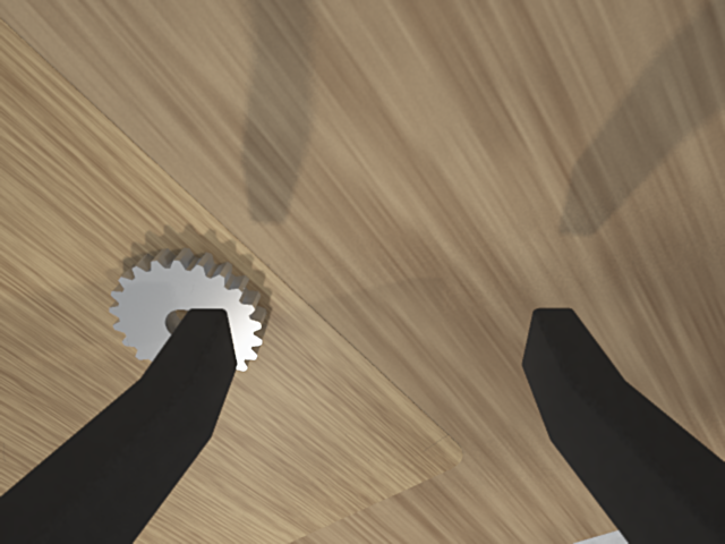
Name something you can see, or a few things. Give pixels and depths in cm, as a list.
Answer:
- gear (185, 289): 13.0 cm

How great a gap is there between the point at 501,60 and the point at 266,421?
0.13 m

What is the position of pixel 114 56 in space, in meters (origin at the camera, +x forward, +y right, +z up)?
(0.107, -0.057, 0.049)

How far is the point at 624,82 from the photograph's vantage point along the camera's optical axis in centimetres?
10.4

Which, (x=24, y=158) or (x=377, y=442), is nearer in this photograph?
(x=24, y=158)

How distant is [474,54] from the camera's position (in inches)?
4.04

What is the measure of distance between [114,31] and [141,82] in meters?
0.01

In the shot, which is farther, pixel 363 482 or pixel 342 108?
pixel 363 482

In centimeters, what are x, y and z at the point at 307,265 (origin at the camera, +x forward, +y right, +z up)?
(13.3, -1.6, 0.2)

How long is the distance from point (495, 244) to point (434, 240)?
0.02m

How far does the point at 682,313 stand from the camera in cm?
13.4

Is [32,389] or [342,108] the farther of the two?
[32,389]

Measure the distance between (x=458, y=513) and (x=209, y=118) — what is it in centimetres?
17.1

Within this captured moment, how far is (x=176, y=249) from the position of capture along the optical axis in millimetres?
133

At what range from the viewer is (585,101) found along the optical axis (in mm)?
106

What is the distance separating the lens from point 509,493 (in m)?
0.18

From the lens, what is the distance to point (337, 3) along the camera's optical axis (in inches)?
3.91

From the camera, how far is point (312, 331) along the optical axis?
0.475 feet
